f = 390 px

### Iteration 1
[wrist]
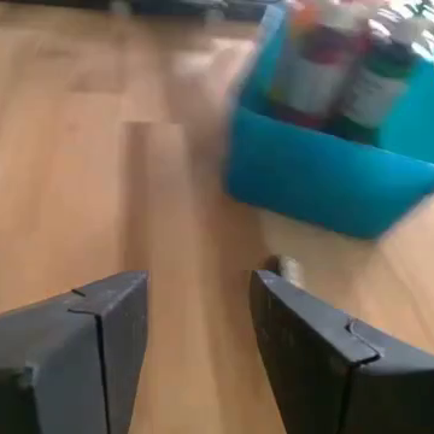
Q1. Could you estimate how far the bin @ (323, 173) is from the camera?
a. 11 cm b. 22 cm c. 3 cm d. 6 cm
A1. b


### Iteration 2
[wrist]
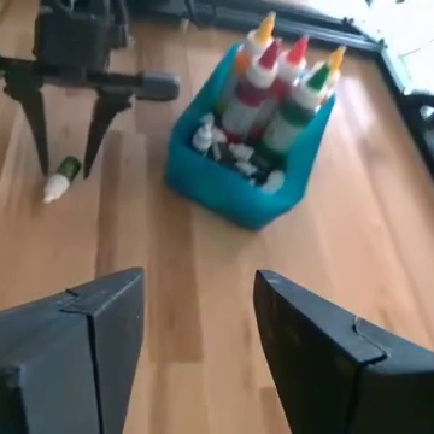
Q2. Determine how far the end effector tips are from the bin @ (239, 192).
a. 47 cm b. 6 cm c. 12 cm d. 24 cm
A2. d


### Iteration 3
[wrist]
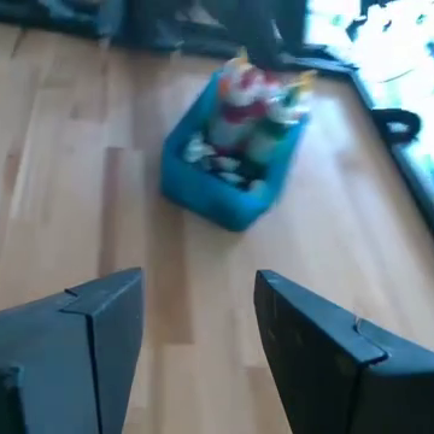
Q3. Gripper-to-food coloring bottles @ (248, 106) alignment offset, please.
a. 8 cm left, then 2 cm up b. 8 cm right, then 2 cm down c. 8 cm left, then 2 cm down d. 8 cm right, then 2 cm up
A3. d

